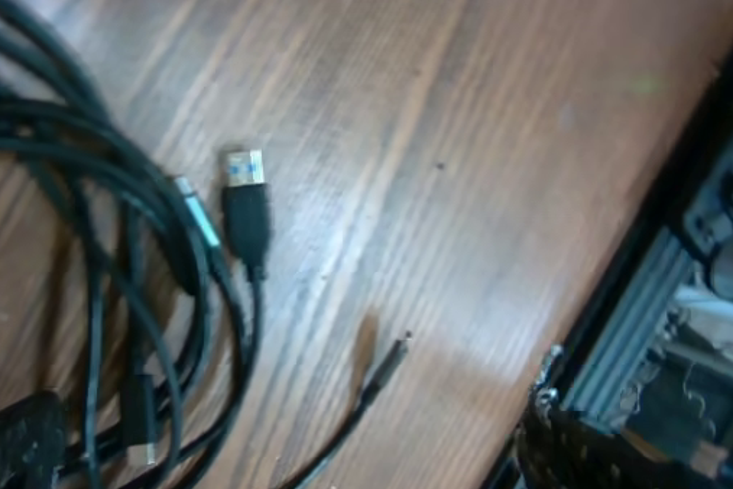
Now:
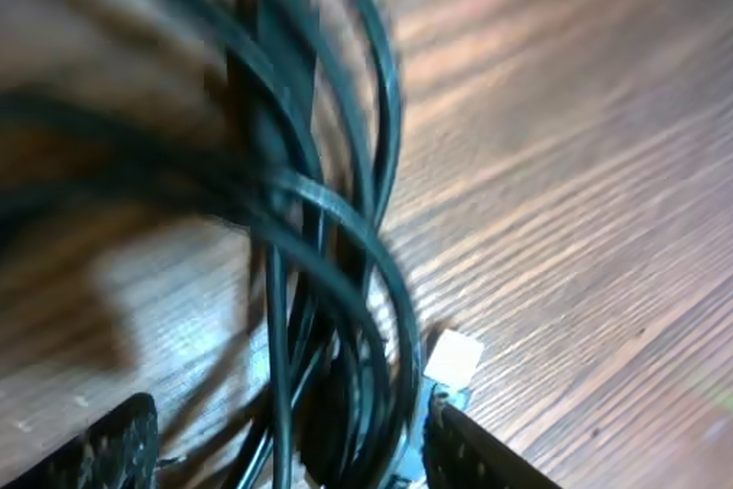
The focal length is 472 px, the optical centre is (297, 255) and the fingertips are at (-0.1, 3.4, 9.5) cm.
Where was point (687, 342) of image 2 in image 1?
[473, 59]
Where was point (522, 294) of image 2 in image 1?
[281, 94]
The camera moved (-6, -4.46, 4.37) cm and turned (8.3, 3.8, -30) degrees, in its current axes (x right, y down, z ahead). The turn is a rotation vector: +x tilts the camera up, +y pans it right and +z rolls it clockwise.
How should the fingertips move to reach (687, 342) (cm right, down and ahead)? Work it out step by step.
Same point in image 1: (473, 59)
Lens distortion: small
With the camera's turn undone = (473, 59) rotated by (-8.3, -3.8, 30) degrees = (487, 234)
Shift in x = 487 - 687 = -200 px
Pixels from centre = 487 - 297 = 190 px
Depth = (focal length * move right - pixels from centre * move ahead) / shift = (472 * (-6) - 190 * 4.37) / (-200) = (-2832 - 830.3) / (-200) = -3662.3 / (-200) = 18.3 cm
Right of the camera ≈ 15.3 cm
Down from the camera ≈ 3.4 cm
Offset = (right, down, depth) - fingertips = (15.3, 3.4, 18.3) - (-0.1, 3.4, 9.5) = (15.4, 0.0, 8.8) cm
If I closed now, would that point be between the fingertips? no
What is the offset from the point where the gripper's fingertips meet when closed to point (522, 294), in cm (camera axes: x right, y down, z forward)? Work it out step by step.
Same point in image 1: (281, 94)
Lens distortion: small
With the camera's turn undone = (281, 94) rotated by (-8.3, -3.8, 30) degrees = (315, 170)
Shift in x = 315 - 522 = -207 px
Pixels from centre = 315 - 297 = 18 px
Depth = (focal length * move right - pixels from centre * move ahead) / shift = (472 * (-6) - 18 * 4.37) / (-207) = (-2832 - 78.66) / (-207) = -2910.66 / (-207) = 14.1 cm
Right of the camera = (x - centre x) * depth / focal length = (522 - 297) * 14.1 / 472 = 6.7 cm
Down from the camera = (y - centre y) * depth / focal length = (294 - 255) * 14.1 / 472 = 1.2 cm
Offset = (right, down, depth) - fingertips = (6.7, 1.2, 14.1) - (-0.1, 3.4, 9.5) = (6.8, -2.2, 4.6) cm
If I closed now, would that point be between the fingertips? no
